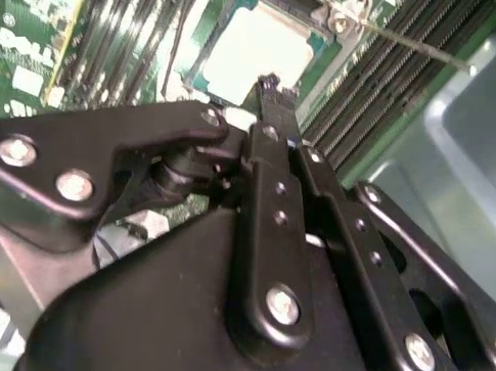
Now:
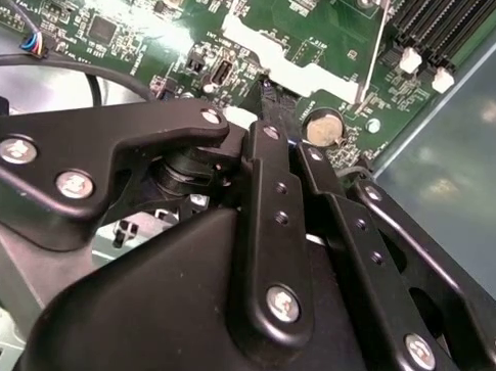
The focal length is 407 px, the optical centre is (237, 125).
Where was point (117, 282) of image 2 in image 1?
on the gripper
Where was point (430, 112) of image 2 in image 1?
hidden
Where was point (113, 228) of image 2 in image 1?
hidden
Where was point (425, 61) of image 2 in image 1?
hidden
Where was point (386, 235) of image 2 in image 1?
on the gripper
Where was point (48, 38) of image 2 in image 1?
hidden
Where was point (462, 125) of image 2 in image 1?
hidden
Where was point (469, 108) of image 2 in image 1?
hidden
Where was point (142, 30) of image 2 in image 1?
hidden
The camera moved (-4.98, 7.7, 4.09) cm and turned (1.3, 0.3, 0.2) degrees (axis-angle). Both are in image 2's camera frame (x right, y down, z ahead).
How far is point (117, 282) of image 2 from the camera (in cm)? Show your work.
Same point in image 1: it moves with the camera, so can't triangulate
Depth ≈ 6.2 cm
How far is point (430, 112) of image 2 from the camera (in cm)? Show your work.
Same point in image 1: hidden, so can't triangulate
Depth ≈ 21.1 cm
